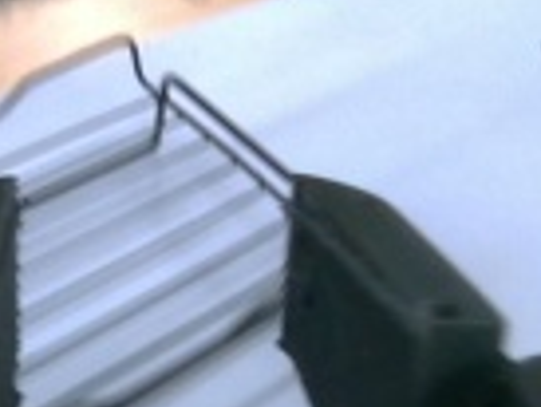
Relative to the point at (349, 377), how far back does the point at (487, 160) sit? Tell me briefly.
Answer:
37.1 centimeters farther.
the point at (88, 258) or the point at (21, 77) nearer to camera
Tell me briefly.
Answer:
It looks like the point at (88, 258) is nearer.
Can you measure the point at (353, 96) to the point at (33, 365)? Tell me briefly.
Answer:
Best guess: 23.6 centimeters.
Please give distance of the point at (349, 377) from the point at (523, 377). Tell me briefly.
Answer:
Somewhere around 1.9 centimeters.
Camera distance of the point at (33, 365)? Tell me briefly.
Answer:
The depth is 32.0 centimeters.
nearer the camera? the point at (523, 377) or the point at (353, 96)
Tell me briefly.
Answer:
the point at (523, 377)
